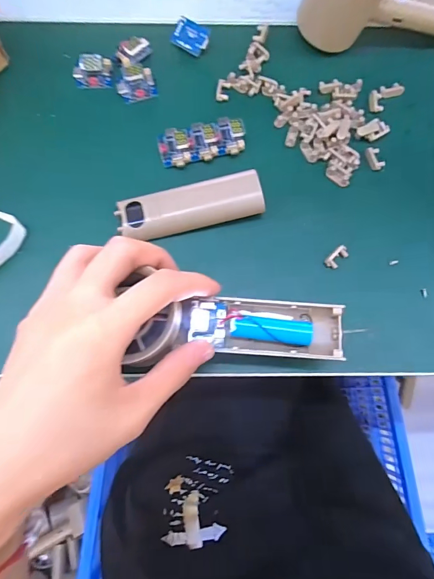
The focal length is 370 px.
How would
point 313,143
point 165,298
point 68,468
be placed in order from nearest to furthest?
point 68,468 → point 165,298 → point 313,143

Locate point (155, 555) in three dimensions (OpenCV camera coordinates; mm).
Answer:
(-52, 226, 316)

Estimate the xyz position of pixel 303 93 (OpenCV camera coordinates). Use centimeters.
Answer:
(7.1, -16.0, 30.4)

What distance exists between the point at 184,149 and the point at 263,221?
8.2cm

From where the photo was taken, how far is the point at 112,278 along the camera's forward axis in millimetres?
198

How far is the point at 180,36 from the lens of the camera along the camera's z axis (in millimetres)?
310

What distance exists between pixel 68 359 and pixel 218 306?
98 millimetres

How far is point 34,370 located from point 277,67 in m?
0.30

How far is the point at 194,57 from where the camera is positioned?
0.31m

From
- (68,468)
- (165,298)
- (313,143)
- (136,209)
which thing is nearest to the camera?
(68,468)

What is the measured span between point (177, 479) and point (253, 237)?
217mm

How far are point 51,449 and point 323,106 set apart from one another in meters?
0.30

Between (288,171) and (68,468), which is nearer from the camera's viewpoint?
(68,468)

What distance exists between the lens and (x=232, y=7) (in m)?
0.33

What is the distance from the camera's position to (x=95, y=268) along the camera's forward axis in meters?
0.20

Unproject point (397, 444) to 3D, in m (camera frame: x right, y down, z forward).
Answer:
(0.304, 0.261, 0.630)

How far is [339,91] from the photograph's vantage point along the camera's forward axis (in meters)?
0.30

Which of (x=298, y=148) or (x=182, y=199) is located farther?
(x=298, y=148)

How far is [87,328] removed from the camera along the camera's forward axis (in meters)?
0.18

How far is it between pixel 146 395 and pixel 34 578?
2.500 ft

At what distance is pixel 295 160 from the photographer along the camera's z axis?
295mm

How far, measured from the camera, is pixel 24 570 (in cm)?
22.4

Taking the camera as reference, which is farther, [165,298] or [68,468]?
[165,298]
